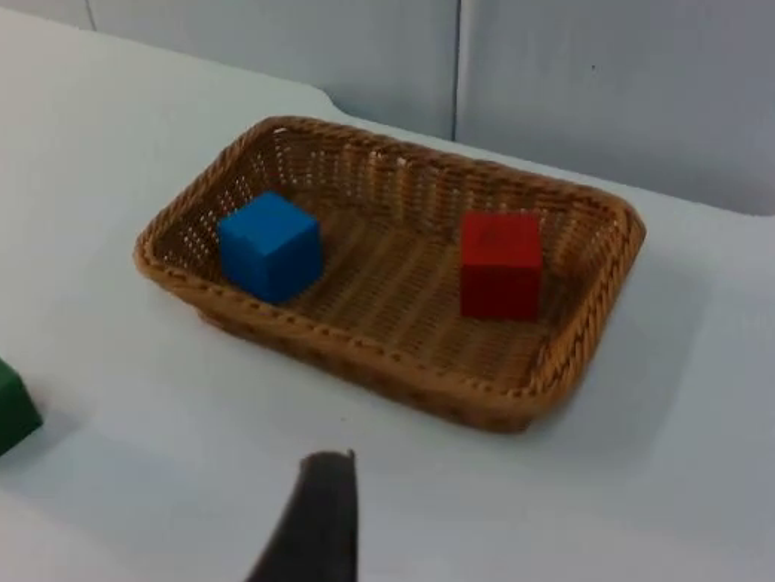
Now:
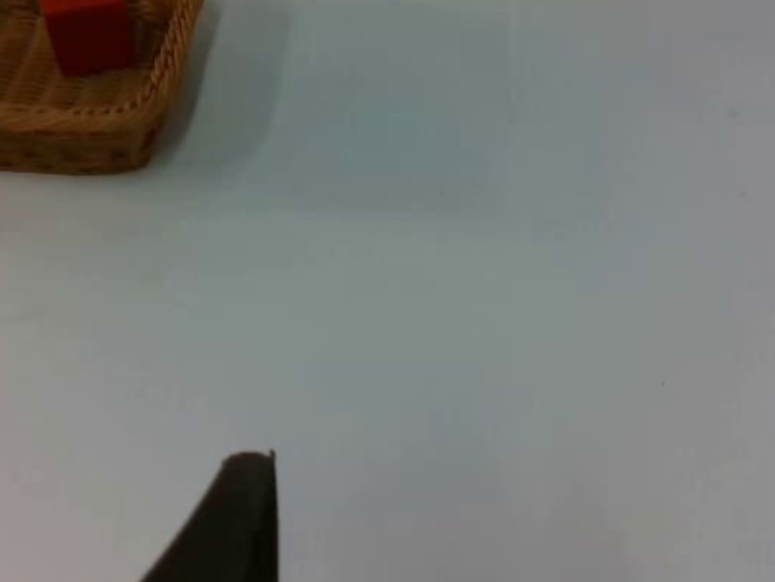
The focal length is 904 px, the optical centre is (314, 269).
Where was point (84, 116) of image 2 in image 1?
[480, 392]
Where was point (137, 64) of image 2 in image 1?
[536, 319]
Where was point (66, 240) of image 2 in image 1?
[429, 495]
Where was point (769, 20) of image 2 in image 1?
out of view
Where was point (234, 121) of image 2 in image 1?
[624, 405]
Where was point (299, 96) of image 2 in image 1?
[703, 394]
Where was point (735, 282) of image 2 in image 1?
out of view
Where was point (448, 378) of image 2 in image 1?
out of view
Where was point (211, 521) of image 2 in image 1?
on the gripper
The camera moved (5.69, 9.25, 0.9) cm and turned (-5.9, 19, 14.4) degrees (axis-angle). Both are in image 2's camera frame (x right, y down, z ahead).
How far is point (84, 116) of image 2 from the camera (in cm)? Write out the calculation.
Match in image 1: (480, 392)
Lens distortion: small
Without the rotation = (480, 392) rotated by (5.9, -19, -14.4) degrees = (194, 291)
Disparity in y = 291 − 116 = 175 px
Pixels from centre = 291 − 269 = 22 px
Depth = (focal length × move down − pixels from centre × move ahead) / disparity = (904 × 9.25 − 22 × 0.9) / 175 = (8362 − 19.8) / 175 = 8342.2 / 175 = 47.7 cm
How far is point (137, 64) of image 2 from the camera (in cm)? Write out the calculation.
Match in image 1: (536, 319)
Lens distortion: small
Without the rotation = (536, 319) rotated by (5.9, -19, -14.4) degrees = (228, 208)
Disparity in y = 208 − 64 = 144 px
Pixels from centre = 208 − 269 = -61 px
Depth = (focal length × move down − pixels from centre × move ahead) / disparity = (904 × 9.25 − (-61) × 0.9) / 144 = (8362 − (-54.9)) / 144 = 8416.9 / 144 = 58.5 cm
